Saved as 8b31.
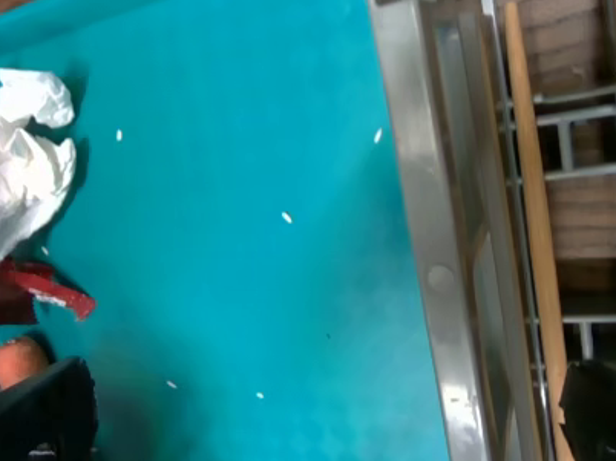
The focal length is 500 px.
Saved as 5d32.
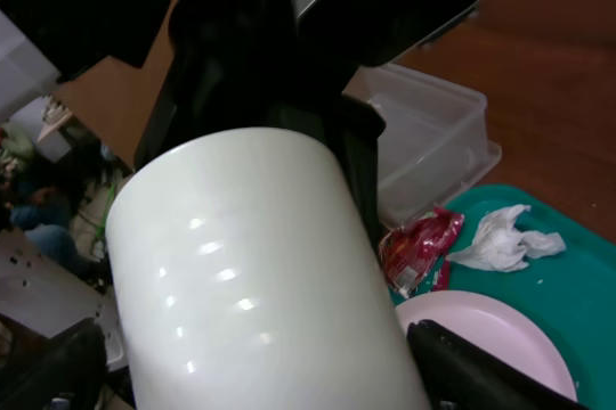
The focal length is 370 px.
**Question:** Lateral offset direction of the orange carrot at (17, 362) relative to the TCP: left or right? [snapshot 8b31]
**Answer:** left

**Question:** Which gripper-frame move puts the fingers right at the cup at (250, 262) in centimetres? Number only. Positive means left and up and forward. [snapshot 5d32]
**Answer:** (+0.1, +3.1, -1.2)

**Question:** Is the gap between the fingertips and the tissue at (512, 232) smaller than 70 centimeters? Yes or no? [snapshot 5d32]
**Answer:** Yes

